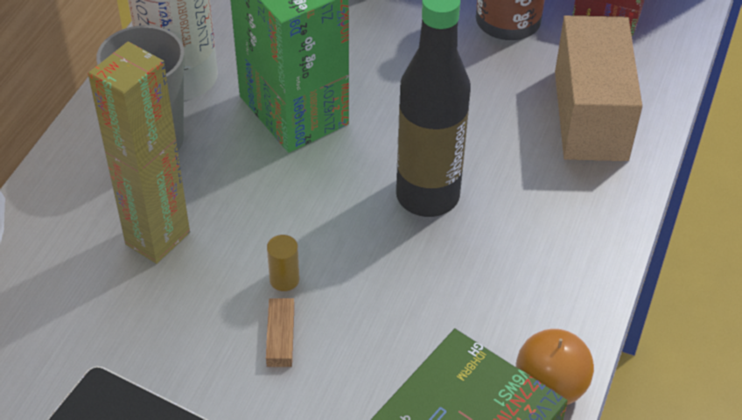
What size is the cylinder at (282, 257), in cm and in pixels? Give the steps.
Real size ≈ 5.1 cm
Edge pixels: (281, 234), (284, 290)
Size in the image = sqrt((284 - 281)^2 + (290 - 234)^2) = 56 px
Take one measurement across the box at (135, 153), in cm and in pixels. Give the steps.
Real size ≈ 5.8 cm
Edge pixels: (106, 160), (176, 145)
Size in the image = sqrt((176 - 106)^2 + (160 - 145)^2) = 72 px
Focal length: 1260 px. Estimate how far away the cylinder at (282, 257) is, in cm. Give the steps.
Depth = focal length * real size / size in the image = 1260 * 5.1 / 56 = 114.8 cm
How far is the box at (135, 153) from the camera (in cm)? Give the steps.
Depth = focal length * real size / size in the image = 1260 * 5.8 / 72 = 101.5 cm
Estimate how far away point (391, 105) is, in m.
1.246
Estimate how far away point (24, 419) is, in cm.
101.2
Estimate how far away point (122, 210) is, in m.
1.087
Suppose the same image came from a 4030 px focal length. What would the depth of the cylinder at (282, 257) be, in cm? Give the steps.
Depth = focal length * real size / size in the image = 4030 * 5.1 / 56 = 367.0 cm
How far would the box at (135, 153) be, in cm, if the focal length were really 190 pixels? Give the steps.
Depth = focal length * real size / size in the image = 190 * 5.8 / 72 = 15.3 cm
